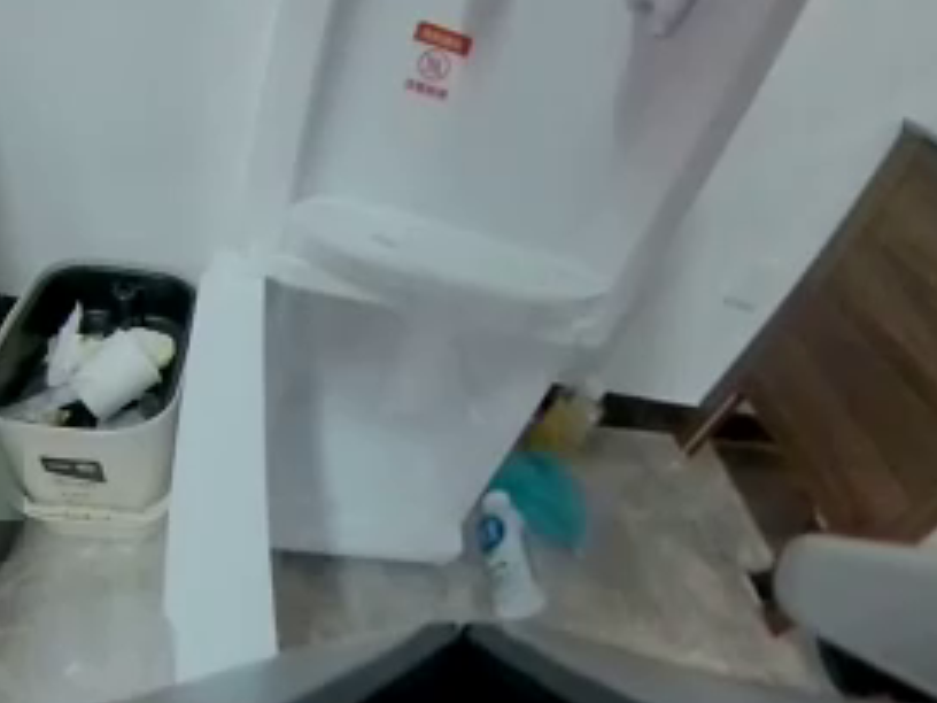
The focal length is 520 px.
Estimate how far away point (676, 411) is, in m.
0.98
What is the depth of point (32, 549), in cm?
47.7
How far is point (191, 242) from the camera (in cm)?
57.1
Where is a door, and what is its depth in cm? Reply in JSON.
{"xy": [222, 487], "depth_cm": 22.0}
